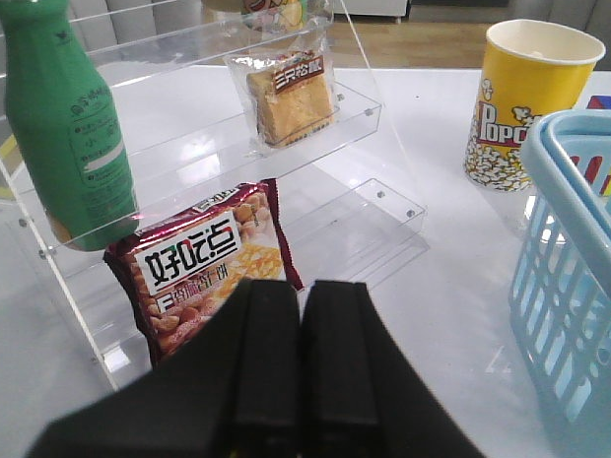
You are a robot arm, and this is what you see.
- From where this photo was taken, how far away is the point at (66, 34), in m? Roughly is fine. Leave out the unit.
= 0.29
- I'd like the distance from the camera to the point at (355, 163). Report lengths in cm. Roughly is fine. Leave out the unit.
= 65
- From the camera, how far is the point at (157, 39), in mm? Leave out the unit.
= 381
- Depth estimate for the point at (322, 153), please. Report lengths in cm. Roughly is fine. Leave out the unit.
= 48
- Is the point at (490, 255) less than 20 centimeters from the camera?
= no
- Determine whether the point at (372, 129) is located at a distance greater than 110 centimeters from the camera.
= no
